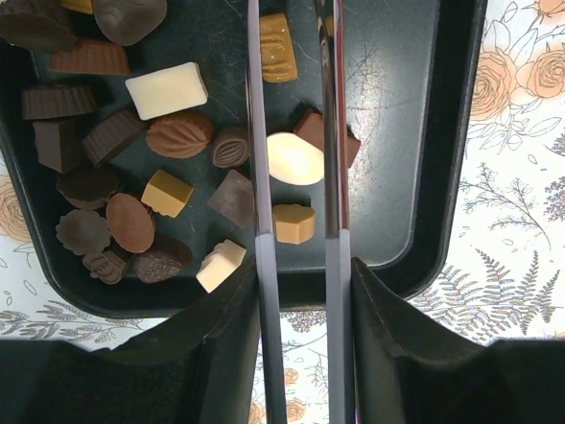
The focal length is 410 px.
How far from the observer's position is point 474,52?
0.194 metres

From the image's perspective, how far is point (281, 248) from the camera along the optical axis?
10.65 inches

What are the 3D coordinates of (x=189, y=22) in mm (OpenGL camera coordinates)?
(-47, 96, -211)

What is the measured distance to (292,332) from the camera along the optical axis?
0.303 metres

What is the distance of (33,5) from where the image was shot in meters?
0.174

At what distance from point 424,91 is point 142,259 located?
191mm

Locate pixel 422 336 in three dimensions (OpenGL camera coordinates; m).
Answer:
(0.027, -0.024, -0.077)

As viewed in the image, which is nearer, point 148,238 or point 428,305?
point 148,238

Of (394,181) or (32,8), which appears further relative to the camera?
(394,181)

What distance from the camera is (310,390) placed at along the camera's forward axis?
0.330m

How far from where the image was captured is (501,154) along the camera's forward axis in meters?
0.242

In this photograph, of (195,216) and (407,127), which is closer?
(407,127)

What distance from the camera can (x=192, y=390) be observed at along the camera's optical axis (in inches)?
2.42

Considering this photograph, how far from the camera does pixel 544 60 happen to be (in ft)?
0.712

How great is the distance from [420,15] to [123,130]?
164mm

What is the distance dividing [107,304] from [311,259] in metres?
0.131

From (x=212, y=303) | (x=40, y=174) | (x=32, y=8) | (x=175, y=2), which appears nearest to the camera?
(x=212, y=303)

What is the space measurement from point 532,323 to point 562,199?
10.5 cm

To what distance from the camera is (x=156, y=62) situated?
22.0 centimetres

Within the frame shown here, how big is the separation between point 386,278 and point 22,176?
0.219m

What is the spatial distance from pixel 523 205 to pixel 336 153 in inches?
7.54

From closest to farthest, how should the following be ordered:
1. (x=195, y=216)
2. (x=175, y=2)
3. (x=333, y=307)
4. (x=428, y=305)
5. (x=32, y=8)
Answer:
(x=333, y=307)
(x=32, y=8)
(x=175, y=2)
(x=195, y=216)
(x=428, y=305)

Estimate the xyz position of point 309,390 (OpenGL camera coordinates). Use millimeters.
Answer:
(22, -144, -330)
